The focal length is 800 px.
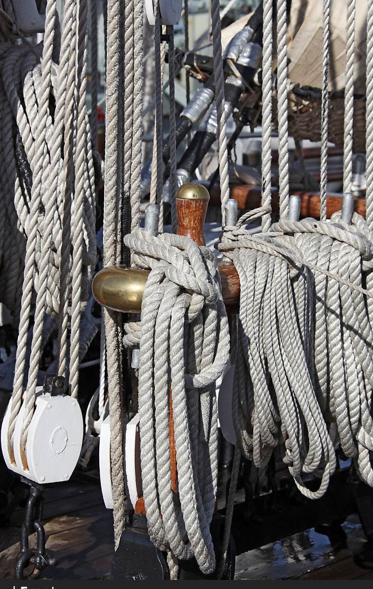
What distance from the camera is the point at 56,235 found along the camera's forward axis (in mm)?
2278

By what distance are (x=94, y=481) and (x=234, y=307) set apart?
60.5 inches

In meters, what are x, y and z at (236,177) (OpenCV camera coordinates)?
(0.28, -0.66, 4.47)

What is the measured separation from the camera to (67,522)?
2770 millimetres

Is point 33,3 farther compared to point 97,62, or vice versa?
point 97,62

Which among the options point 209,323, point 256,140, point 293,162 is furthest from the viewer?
point 256,140

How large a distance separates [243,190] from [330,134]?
28.5 inches

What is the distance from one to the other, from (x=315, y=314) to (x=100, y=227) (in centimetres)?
153

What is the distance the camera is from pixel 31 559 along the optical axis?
2032 mm

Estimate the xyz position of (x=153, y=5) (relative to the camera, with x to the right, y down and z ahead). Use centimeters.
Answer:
(-8, -70, 192)

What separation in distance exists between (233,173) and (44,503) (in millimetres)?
2267

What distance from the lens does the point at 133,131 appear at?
1.82 meters

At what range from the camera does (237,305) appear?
1.82 metres

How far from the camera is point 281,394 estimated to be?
69.9 inches

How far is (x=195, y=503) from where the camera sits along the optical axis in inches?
62.0

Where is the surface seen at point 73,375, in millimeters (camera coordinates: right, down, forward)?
(-270, 194, 1918)

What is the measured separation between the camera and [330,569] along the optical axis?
8.21ft

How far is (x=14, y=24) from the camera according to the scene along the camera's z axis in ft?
8.41

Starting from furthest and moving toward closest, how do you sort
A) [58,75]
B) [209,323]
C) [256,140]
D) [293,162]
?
[256,140] → [293,162] → [58,75] → [209,323]

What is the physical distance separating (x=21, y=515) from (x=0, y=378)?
0.48m

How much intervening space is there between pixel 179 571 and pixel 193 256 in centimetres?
72

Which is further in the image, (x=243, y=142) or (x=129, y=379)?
(x=243, y=142)

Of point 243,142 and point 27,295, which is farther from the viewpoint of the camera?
point 243,142
